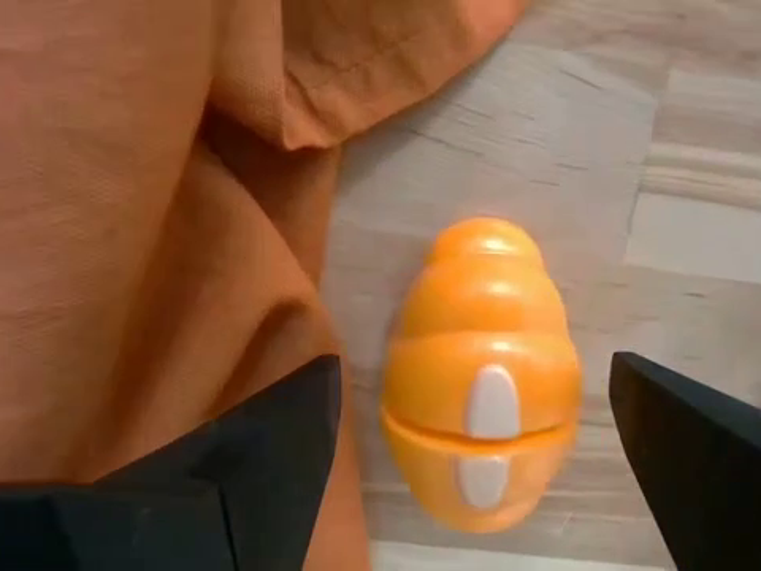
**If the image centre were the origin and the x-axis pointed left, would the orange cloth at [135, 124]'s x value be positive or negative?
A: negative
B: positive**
B

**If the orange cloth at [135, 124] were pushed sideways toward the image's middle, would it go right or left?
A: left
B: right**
B

